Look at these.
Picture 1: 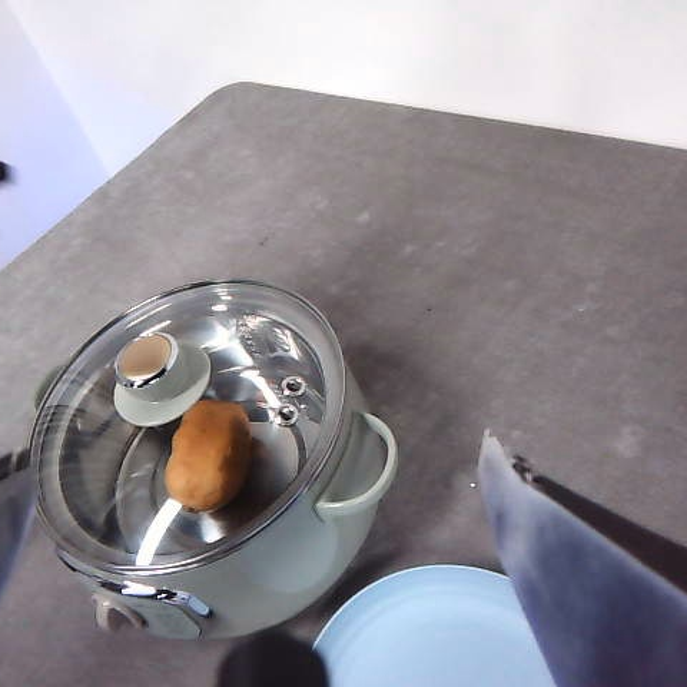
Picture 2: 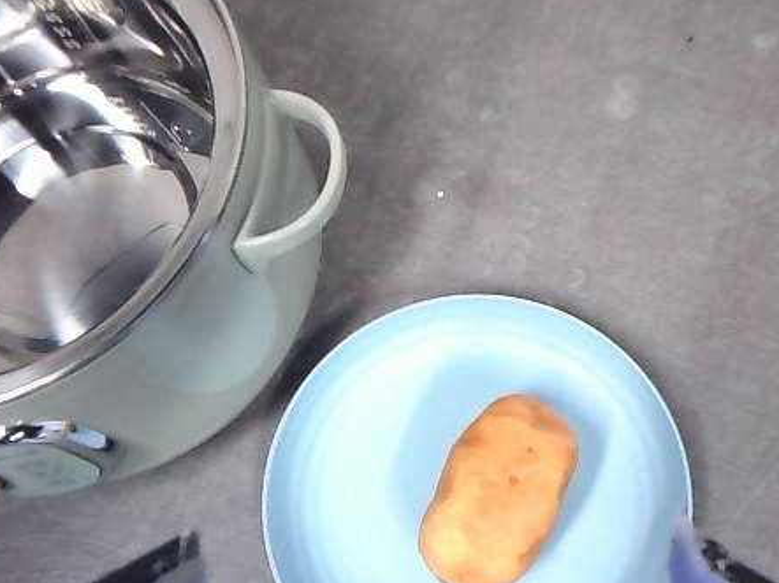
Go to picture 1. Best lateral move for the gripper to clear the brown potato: right.
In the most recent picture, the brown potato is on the right.
